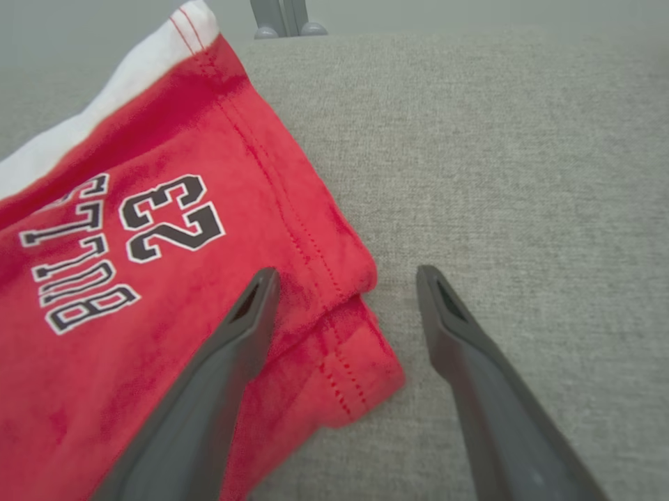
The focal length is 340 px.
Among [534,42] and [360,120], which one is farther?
[534,42]

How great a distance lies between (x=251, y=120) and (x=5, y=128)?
176 millimetres

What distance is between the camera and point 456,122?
15.3 centimetres

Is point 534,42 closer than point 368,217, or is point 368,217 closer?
point 368,217

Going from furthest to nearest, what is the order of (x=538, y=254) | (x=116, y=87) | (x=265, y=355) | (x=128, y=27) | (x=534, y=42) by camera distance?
(x=128, y=27)
(x=534, y=42)
(x=116, y=87)
(x=538, y=254)
(x=265, y=355)

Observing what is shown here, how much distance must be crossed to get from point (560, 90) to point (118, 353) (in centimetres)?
20.9

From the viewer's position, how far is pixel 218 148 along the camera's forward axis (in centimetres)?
14.3

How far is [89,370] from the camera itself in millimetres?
101

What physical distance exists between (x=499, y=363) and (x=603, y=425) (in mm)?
43

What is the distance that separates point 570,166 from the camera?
13.2 centimetres

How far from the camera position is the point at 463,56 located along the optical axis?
186 millimetres

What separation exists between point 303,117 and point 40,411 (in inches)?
5.91

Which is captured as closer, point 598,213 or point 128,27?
point 598,213

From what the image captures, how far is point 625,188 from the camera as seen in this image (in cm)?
12.3

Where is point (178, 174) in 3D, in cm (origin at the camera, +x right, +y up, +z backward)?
(-6.3, 3.1, -13.7)

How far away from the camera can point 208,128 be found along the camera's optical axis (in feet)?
0.489

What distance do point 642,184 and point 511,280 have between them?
0.069 meters

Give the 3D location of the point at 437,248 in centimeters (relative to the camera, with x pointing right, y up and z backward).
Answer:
(3.6, 0.1, -11.8)

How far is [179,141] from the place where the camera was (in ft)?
0.479

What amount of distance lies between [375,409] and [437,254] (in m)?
0.054

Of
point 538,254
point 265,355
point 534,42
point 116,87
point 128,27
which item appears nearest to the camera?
point 265,355

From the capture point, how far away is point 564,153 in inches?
5.34

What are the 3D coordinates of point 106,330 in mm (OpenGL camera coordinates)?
(-70, -25, -105)
